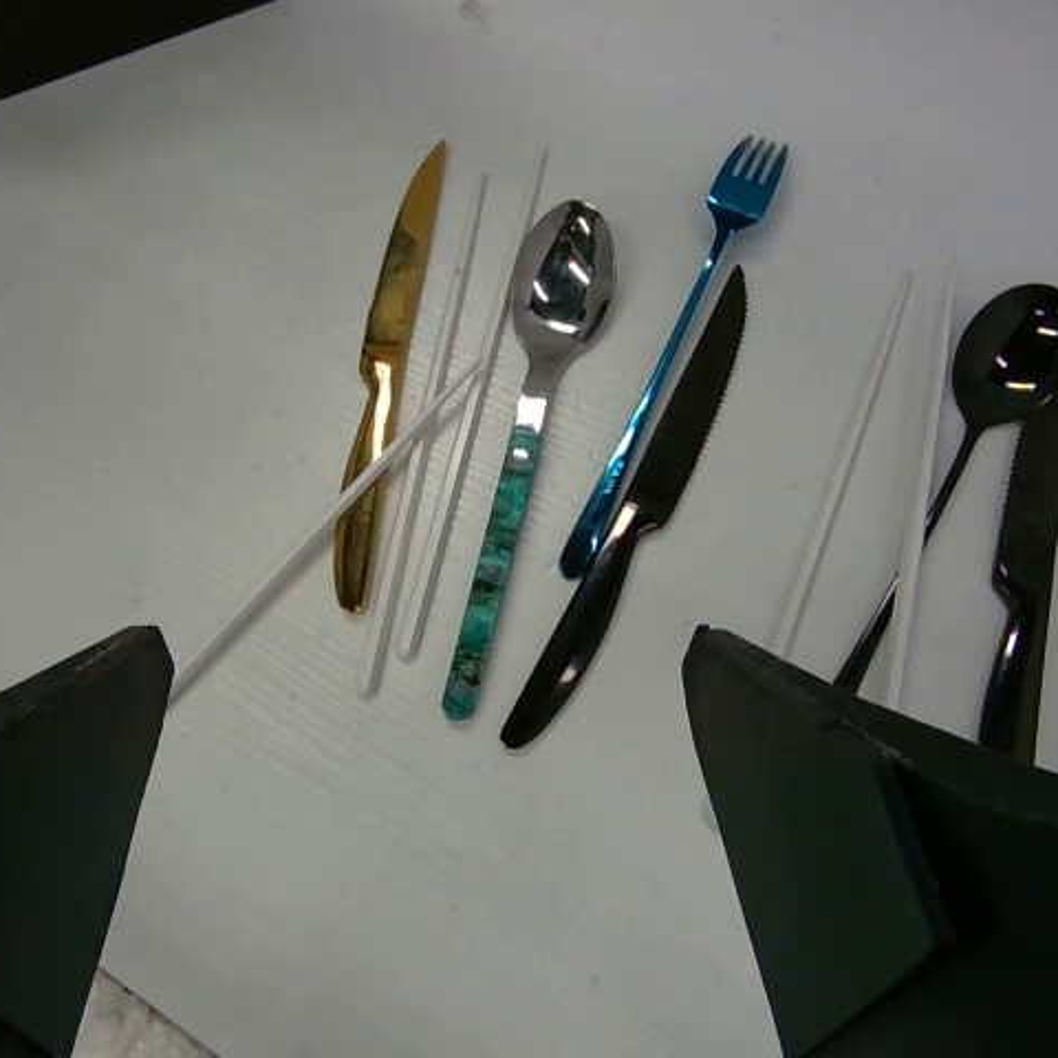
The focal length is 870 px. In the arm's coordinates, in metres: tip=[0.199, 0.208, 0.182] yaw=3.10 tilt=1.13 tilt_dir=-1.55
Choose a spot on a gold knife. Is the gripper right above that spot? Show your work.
Gold knife: at (384, 375)
Where the gripper would land: (490, 713)
Offset right in the image ≈ -0.041 m
Offset up in the image ≈ 0.138 m
Image right, in the arm's axes = (cos(yaw), sin(yaw)) = (cos(3.10), sin(3.10)) = (-0.999, 0.042)
Image up, in the arm's axes = (-sin(yaw), cos(yaw)) = (-0.042, -0.999)
Move = offset right × image right + offset up × image up = -0.041 × (-0.999, 0.042) + 0.138 × (-0.042, -0.999) = (0.035, -0.140) m
New position = tip + move = (0.199, 0.208) + (0.035, -0.140) = (0.234, 0.068) m
Distance to move = √(0.035² + (-0.140)²) = 0.144 m
Lined up (within 0.02 m)? 0.144 ≥ 0.02, so no
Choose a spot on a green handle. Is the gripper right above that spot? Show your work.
Green handle: at (521, 441)
Where the gripper would land: (490, 713)
Offset right in the image ≈ 0.015 m
Offset up in the image ≈ 0.103 m
Image right, in the arm's axes = (cos(yaw), sin(yaw)) = (cos(3.10), sin(3.10)) = (-0.999, 0.042)
Image up, in the arm's axes = (-sin(yaw), cos(yaw)) = (-0.042, -0.999)
Move = offset right × image right + offset up × image up = 0.015 × (-0.999, 0.042) + 0.103 × (-0.042, -0.999) = (-0.019, -0.102) m
New position = tip + move = (0.199, 0.208) + (-0.019, -0.102) = (0.180, 0.106) m
Distance to move = √((-0.019)² + (-0.102)²) = 0.104 m
Lined up (within 0.02 m)? 0.104 ≥ 0.02, so no
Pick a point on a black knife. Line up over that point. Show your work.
Black knife: at (638, 530)
Where the gripper would land: (490, 713)
Offset right in the image ≈ 0.057 m
Offset up in the image ≈ 0.067 m
Image right, in the arm's axes = (cos(yaw), sin(yaw)) = (cos(3.10), sin(3.10)) = (-0.999, 0.042)
Image up, in the arm's axes = (-sin(yaw), cos(yaw)) = (-0.042, -0.999)
Move = offset right × image right + offset up × image up = 0.057 × (-0.999, 0.042) + 0.067 × (-0.042, -0.999) = (-0.060, -0.065) m
New position = tip + move = (0.199, 0.208) + (-0.060, -0.065) = (0.139, 0.143) m
Distance to move = √((-0.060)² + (-0.065)²) = 0.088 m
Lined up already (within 0.02 m)? 0.088 ≥ 0.02, so no
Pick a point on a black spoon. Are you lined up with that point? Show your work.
Black spoon: at (990, 386)
Where the gripper would land: (490, 713)
Offset right in the image ≈ 0.188 m
Offset up in the image ≈ 0.115 m
Image right, in the arm's axes = (cos(yaw), sin(yaw)) = (cos(3.10), sin(3.10)) = (-0.999, 0.042)
Image up, in the arm's axes = (-sin(yaw), cos(yaw)) = (-0.042, -0.999)
Move = offset right × image right + offset up × image up = 0.188 × (-0.999, 0.042) + 0.115 × (-0.042, -0.999) = (-0.193, -0.107) m
New position = tip + move = (0.199, 0.208) + (-0.193, -0.107) = (0.006, 0.101) m
Distance to move = √((-0.193)² + (-0.107)²) = 0.221 m
Lined up (within 0.02 m)? 0.221 ≥ 0.02, so no
